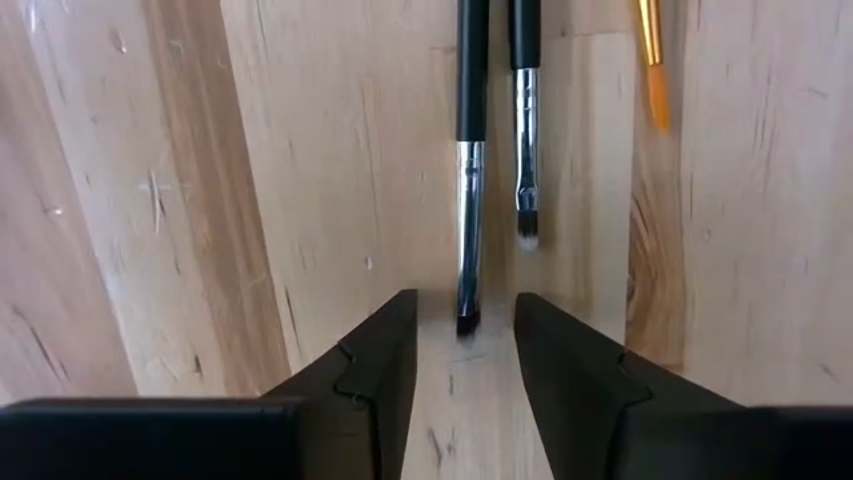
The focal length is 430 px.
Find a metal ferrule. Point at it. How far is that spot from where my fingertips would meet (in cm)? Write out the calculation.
Where the fingertips would meet: at (469, 319), depth ≈ 11.0 cm
Metal ferrule: at (472, 148), depth ≈ 9.0 cm
Ahead = object depth - fingertip depth = 9.0 - 11.0 = -2.0 cm
Right of the fingertips ≈ -0.1 cm
Down from the fingertips ≈ -3.9 cm
Total distance = sqrt(ahead^2 + right^2 + down^2) = sqrt((-2.0)^2 + (-0.1)^2 + (-3.9)^2) = 4.4 cm
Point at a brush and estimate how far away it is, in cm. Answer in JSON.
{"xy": [520, 39], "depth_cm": 8.3}
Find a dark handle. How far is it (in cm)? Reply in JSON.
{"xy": [472, 39], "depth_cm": 8.4}
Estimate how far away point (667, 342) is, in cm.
10.4
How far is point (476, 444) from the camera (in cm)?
11.4
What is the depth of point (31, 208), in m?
0.099
